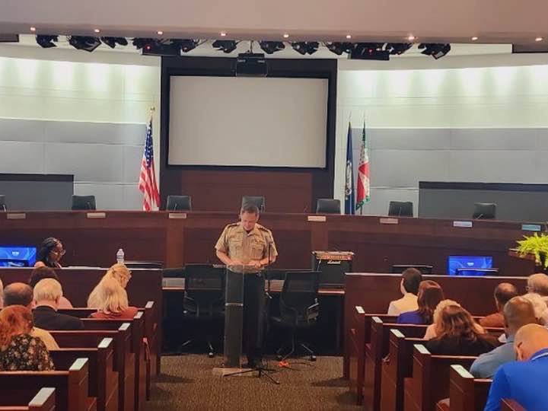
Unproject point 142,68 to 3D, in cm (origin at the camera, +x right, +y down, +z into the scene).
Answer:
(-247, -257, 1457)

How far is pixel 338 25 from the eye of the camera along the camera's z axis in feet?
28.0

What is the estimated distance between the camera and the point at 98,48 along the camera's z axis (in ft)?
47.0

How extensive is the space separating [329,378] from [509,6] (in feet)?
14.6

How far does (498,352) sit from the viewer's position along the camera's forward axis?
12.6 feet

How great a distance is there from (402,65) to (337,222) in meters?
4.21

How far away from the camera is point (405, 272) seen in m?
6.49

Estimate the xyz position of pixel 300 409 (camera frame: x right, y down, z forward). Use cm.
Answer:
(21, 160, 612)

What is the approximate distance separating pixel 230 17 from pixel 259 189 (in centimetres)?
626

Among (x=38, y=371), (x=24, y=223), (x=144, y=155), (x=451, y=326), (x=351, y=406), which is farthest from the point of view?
(x=144, y=155)

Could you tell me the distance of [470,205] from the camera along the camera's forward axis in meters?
12.9

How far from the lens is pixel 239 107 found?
1423 cm

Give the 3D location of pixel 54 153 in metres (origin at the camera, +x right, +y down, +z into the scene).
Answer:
(-4.03, -0.96, 14.19)

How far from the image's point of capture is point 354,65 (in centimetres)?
1456

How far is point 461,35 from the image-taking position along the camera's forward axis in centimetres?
869

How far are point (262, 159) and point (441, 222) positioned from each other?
4.03 meters

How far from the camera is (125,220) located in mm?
11675

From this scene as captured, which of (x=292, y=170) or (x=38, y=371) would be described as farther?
(x=292, y=170)

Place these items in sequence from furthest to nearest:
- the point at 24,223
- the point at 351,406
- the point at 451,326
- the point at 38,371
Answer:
the point at 24,223 → the point at 351,406 → the point at 451,326 → the point at 38,371

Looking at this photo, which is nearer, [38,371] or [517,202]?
[38,371]

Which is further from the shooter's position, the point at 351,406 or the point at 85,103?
the point at 85,103

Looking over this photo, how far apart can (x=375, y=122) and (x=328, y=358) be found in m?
7.34

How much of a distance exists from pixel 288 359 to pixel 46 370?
4542 millimetres
